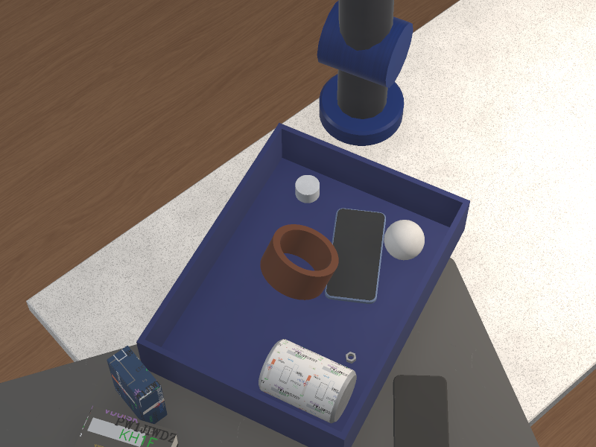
Find the distance between point column 357, row 112 and the camera. Give it in metres.
1.86 m
depth from camera for the can at column 307, row 381
Give it in metres.
1.59 m
which one is more distant the cap at column 307, row 188 or the box at column 137, row 386
the cap
What's the range from the camera to point column 135, row 337, in metres?
1.71 m
Estimate the real-world distance between the box at column 137, row 386 and the cap at column 307, row 188. Give it in metres.
0.41 m
